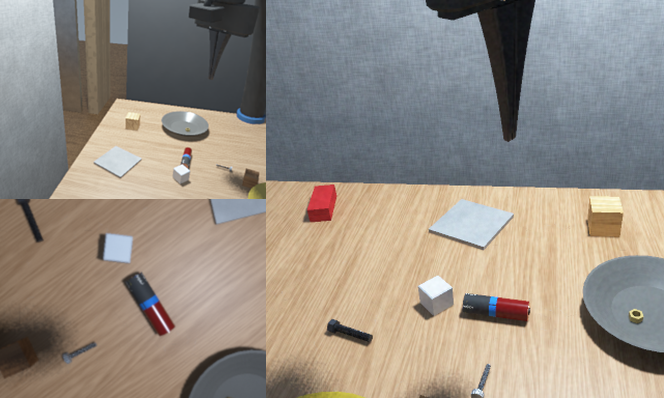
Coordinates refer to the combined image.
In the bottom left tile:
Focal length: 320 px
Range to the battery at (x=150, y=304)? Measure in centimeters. 33.4 centimeters
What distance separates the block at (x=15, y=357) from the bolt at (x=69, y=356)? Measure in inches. 2.1 inches
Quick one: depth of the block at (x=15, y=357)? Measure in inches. 13.0 inches
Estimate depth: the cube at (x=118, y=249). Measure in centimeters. 32.4 centimeters
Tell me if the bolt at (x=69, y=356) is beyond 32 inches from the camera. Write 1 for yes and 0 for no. 0
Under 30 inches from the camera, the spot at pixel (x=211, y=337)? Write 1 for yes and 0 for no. 1
